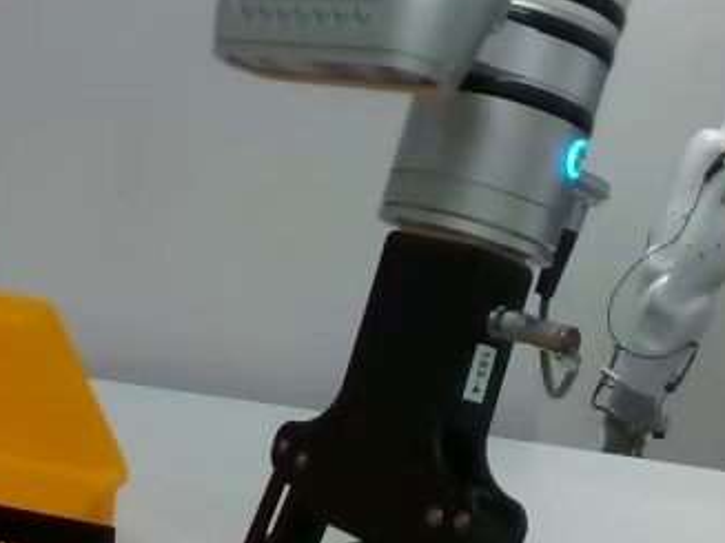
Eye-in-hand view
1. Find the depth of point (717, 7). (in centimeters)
I'd estimate 255.5 centimeters.
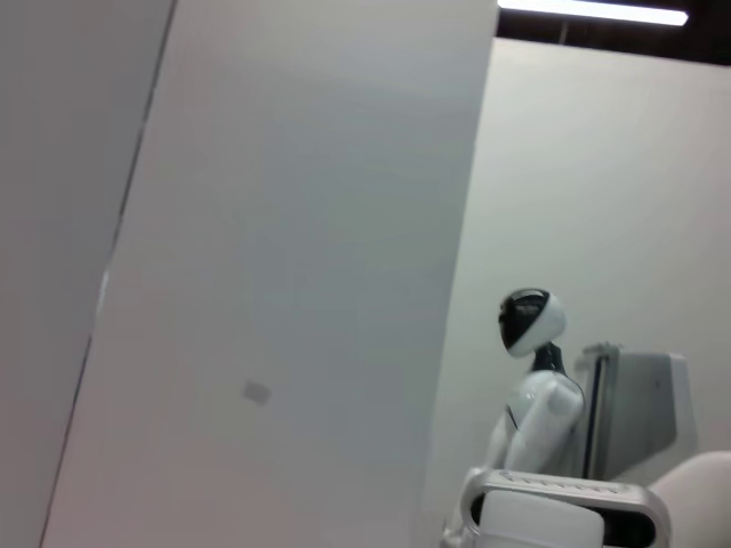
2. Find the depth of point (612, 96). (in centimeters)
I'd estimate 284.7 centimeters.
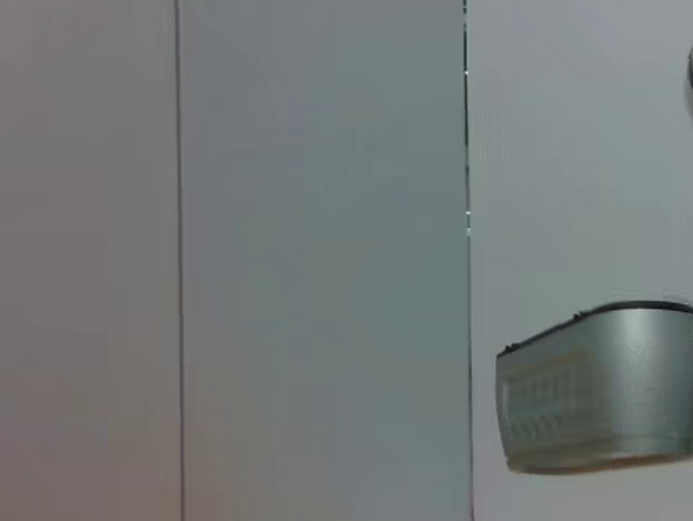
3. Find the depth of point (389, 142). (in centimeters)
I'd estimate 80.3 centimeters.
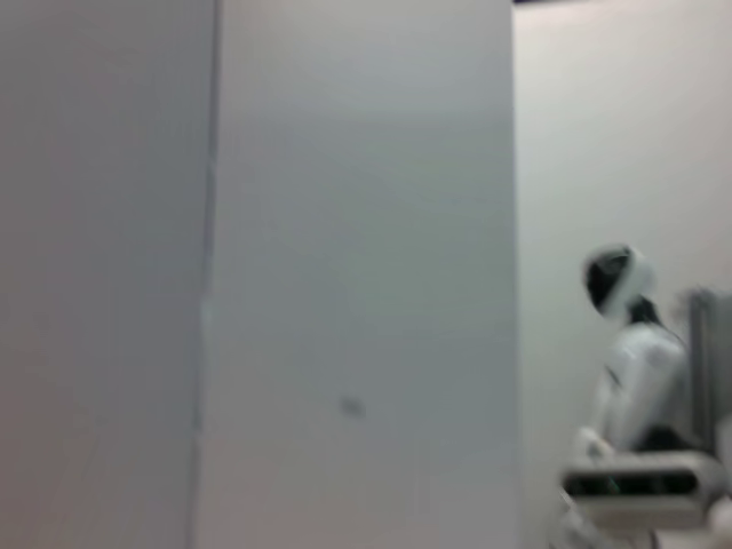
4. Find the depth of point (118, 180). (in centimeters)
I'd estimate 71.5 centimeters.
